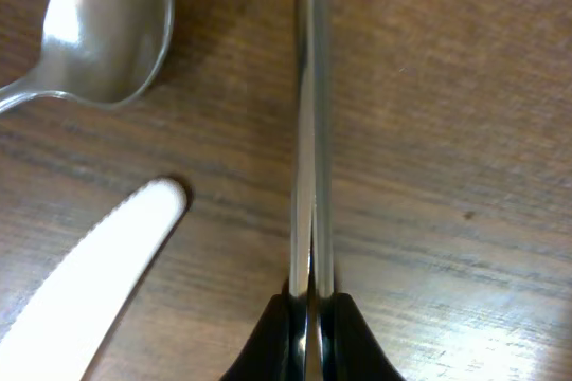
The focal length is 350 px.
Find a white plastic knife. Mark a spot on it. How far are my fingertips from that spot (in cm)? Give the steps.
Where the fingertips would meet: pixel (312, 313), depth: about 9.5 cm
White plastic knife: pixel (54, 338), depth: about 9.3 cm
Forward = object depth - fingertip depth = 9.3 - 9.5 = -0.2 cm
Right of the fingertips: about -7.1 cm
Down from the fingertips: about 0.7 cm
Straight-line distance = sqrt(forward^2 + right^2 + down^2) = sqrt((-0.2)^2 + (-7.1)^2 + 0.7^2) = 7.1 cm
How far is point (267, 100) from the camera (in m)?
0.086
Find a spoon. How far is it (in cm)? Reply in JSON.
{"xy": [106, 37], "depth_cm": 7.8}
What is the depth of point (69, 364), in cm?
9.5
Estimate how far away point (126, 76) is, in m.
0.081
